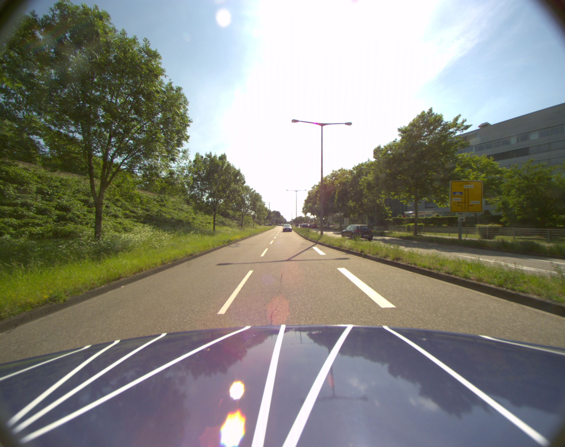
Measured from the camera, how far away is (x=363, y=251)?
30.1 ft

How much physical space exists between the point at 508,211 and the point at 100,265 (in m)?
41.0

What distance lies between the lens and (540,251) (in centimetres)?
1040

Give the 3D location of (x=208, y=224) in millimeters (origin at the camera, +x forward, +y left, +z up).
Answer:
(29759, 11212, 221)

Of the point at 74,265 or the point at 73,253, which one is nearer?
the point at 74,265

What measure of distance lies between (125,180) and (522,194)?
3803 centimetres

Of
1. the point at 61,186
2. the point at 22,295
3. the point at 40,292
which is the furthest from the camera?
the point at 61,186

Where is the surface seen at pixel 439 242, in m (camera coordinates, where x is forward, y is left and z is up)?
(16.73, -13.15, -1.43)

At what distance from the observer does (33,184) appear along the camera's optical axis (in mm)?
11982

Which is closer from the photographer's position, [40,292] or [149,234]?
[40,292]

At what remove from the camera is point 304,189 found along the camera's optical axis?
5137cm

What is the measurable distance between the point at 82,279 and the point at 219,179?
19386mm

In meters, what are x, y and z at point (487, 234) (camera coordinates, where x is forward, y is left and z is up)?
(22.59, -23.16, -0.95)

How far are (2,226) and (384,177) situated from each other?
27.8 metres

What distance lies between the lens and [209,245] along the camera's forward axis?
39.3 feet

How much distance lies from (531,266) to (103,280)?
14.4m

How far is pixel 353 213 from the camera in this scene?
49.2 m

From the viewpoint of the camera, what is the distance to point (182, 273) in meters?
7.02

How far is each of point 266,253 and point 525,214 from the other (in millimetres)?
30148

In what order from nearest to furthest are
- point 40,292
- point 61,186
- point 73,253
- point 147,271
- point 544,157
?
point 40,292, point 147,271, point 73,253, point 61,186, point 544,157

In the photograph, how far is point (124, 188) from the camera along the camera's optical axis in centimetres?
1070

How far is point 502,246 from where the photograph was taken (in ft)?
39.6

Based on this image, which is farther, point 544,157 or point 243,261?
point 544,157
